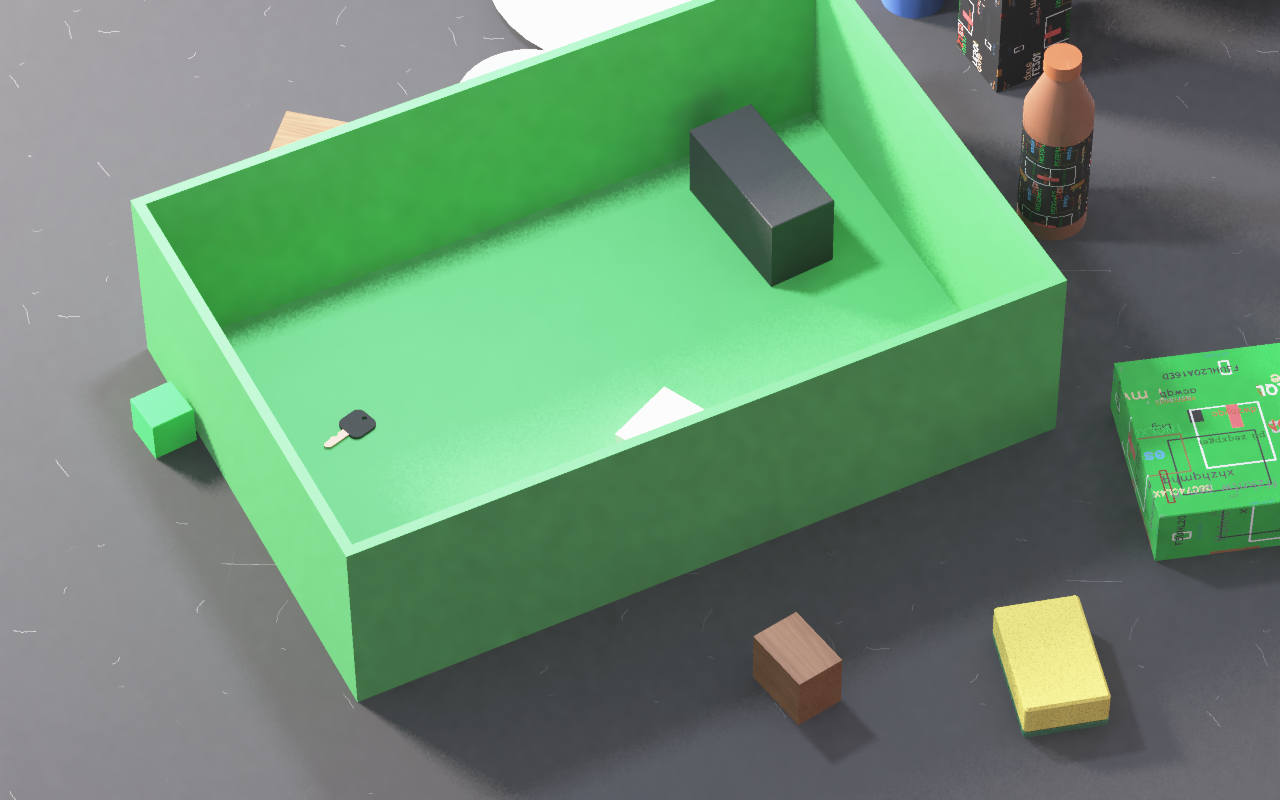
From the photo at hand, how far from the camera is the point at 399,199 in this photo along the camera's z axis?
4169mm

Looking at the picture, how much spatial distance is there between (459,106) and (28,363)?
1.308ft

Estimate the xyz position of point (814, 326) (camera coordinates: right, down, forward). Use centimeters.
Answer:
(13.9, -5.8, 417.2)

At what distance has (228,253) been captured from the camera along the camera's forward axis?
411.9 cm

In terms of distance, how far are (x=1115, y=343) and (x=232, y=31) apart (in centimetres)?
80.3

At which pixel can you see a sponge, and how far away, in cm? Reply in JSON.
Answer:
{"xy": [1051, 666], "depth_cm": 390.2}

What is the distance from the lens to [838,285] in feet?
13.782

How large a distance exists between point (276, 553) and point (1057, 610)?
595mm

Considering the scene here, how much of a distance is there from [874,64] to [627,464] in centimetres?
46.5

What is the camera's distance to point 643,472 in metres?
3.896

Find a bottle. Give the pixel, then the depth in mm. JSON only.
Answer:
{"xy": [1056, 148], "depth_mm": 4156}

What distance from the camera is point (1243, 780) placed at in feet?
12.707

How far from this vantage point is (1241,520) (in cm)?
399.1

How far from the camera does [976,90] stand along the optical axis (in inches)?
171.23

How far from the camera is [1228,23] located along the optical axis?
4.399 meters

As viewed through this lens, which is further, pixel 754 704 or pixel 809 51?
pixel 809 51

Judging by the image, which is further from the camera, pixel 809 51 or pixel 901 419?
pixel 809 51

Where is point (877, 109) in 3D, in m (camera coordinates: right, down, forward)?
(0.190, -0.232, 4.191)
